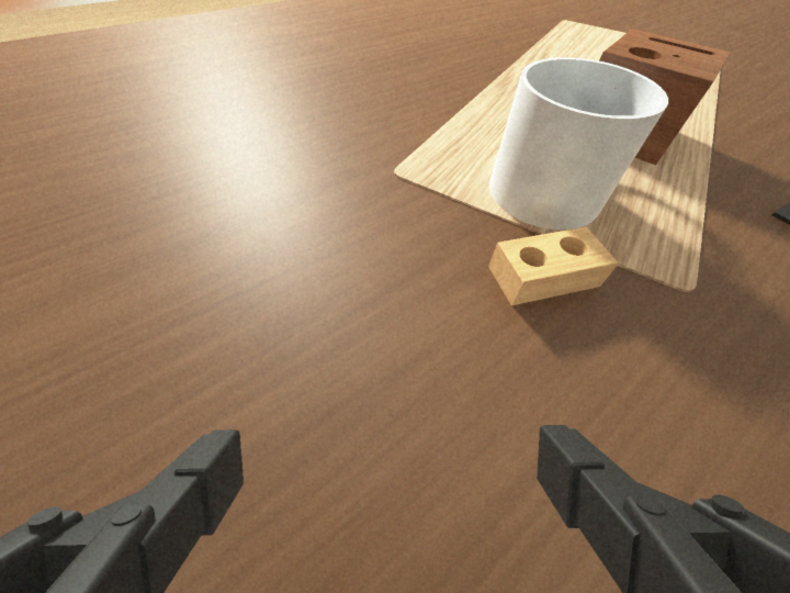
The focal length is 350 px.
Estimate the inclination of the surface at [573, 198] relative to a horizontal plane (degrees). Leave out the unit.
90
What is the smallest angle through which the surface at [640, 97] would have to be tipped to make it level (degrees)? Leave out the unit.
90
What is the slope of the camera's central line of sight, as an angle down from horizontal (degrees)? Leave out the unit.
52
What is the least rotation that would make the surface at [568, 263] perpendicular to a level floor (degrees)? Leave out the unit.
90
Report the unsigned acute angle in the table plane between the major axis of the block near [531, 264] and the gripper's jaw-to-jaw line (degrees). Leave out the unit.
15
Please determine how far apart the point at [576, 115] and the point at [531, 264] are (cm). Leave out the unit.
9
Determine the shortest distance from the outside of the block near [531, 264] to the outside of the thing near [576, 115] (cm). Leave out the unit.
2
